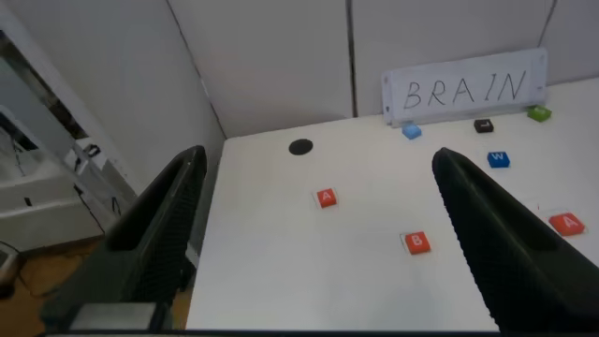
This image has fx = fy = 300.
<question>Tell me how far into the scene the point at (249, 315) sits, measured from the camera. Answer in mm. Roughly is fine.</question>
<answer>459 mm</answer>
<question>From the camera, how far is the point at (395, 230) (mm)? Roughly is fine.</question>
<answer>519 mm</answer>
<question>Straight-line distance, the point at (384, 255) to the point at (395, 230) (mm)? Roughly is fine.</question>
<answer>52 mm</answer>
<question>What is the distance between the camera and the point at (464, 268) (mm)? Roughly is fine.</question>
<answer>453 mm</answer>
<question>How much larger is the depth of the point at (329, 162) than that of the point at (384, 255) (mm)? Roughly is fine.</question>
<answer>174 mm</answer>
